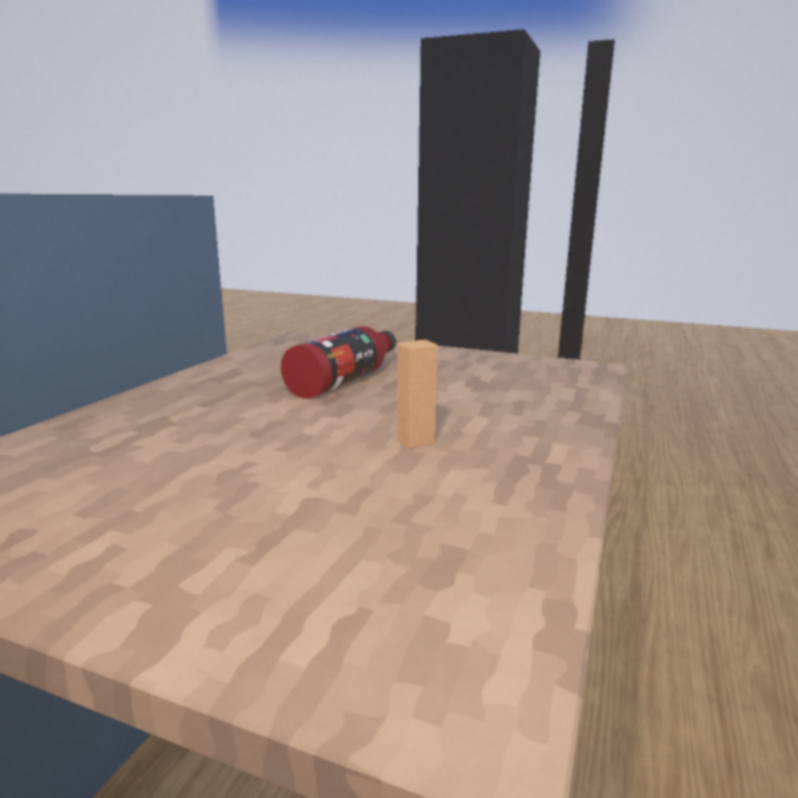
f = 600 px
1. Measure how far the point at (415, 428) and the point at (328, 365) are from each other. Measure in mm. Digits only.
164
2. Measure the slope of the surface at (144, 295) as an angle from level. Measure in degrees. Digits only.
90
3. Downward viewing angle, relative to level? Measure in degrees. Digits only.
19
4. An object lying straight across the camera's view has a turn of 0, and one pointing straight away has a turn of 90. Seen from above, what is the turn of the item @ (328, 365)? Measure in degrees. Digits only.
60
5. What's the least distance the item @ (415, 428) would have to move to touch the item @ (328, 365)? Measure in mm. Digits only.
134
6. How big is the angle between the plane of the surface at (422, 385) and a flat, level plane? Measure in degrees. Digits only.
90
